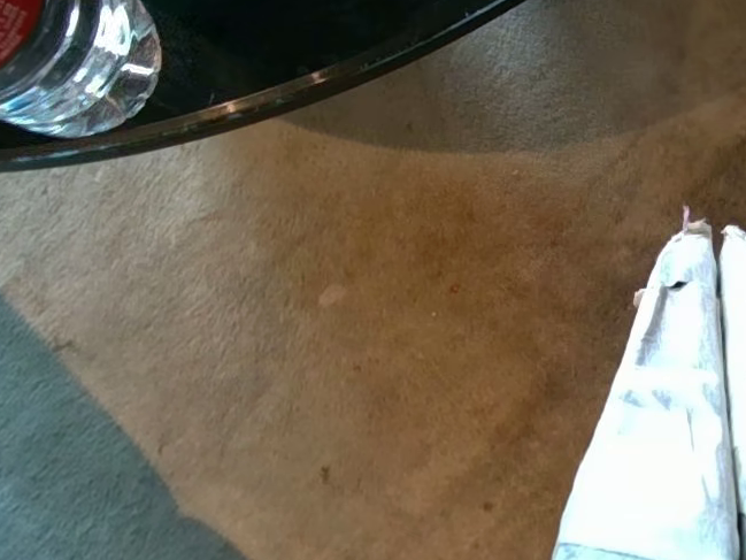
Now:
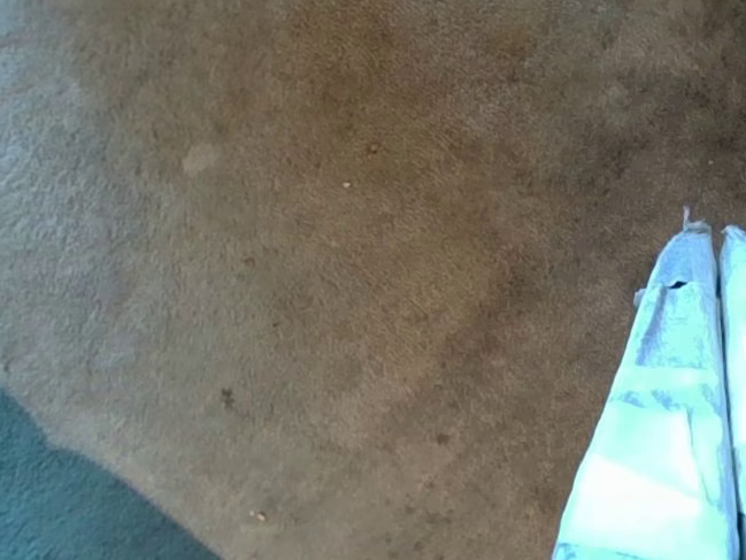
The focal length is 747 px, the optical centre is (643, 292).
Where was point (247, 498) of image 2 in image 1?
[329, 558]
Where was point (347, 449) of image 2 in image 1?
[413, 515]
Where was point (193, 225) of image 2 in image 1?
[319, 342]
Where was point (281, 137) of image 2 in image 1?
[391, 281]
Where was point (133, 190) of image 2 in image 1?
[280, 317]
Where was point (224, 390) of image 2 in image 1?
[324, 467]
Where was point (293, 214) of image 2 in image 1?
[393, 334]
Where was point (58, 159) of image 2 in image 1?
[230, 295]
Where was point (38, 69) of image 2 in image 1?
[229, 234]
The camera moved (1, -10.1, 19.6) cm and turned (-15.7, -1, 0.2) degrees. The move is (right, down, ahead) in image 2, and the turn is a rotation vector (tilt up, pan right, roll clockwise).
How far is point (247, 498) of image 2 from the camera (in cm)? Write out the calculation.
Match in image 1: (329, 558)
Lens distortion: small
With the camera's turn undone = (329, 558) rotated by (15.7, 1, -0.2) degrees = (362, 343)
Shift in y = 343 - 498 = -155 px
Pixels from centre = 343 - 292 = 51 px
Depth = (focal length * move down - pixels from centre * move ahead) / shift = (747 * (-10.1) - 51 * 19.6) / (-155) = (-7544.7 - 999.6) / (-155) = -8544.3 / (-155) = 55.1 cm
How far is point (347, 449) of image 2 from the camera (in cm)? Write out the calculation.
Match in image 1: (413, 515)
Lens distortion: small
With the camera's turn undone = (413, 515) rotated by (15.7, 1, -0.2) degrees = (437, 304)
Shift in y = 304 - 449 = -145 px
Pixels from centre = 304 - 292 = 12 px
Depth = (focal length * move down - pixels from centre * move ahead) / shift = (747 * (-10.1) - 12 * 19.6) / (-145) = (-7544.7 - 235.2) / (-145) = -7779.9 / (-145) = 53.7 cm
